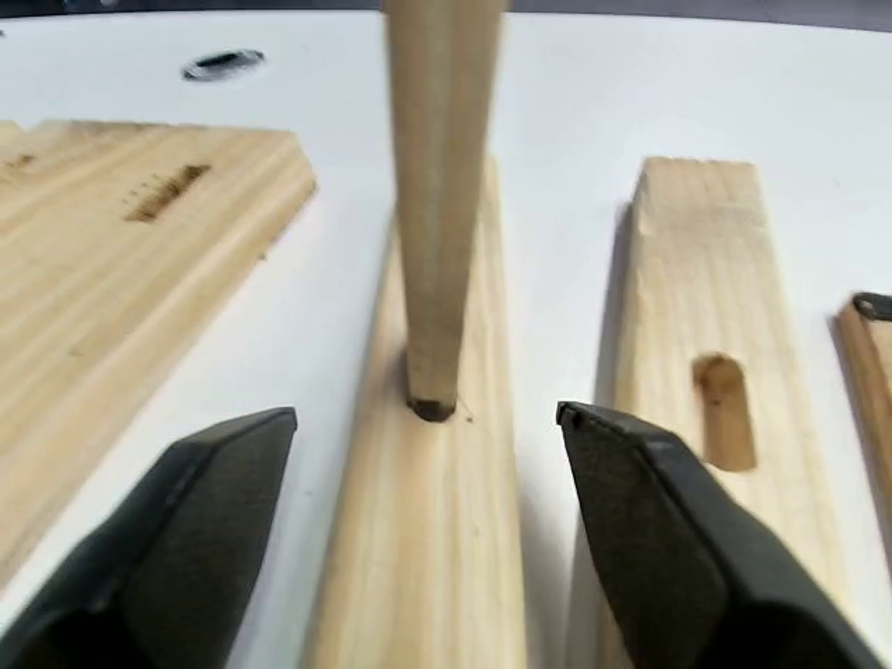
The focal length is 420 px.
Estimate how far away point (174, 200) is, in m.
0.155
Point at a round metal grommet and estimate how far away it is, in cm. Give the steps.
Location: (230, 63)
Opposite edges: (182, 74), (264, 56)
Span in pixels = sqrt((264 - 182)**2 + (74 - 56)**2) = 84 px
Real span ~ 5.8 cm
Depth = focal length * real span / span in pixels = 420 * 5.8 / 84 = 29.0 cm
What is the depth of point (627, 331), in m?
0.119
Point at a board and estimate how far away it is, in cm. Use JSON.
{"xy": [134, 223], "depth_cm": 14.7}
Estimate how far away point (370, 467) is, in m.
0.091
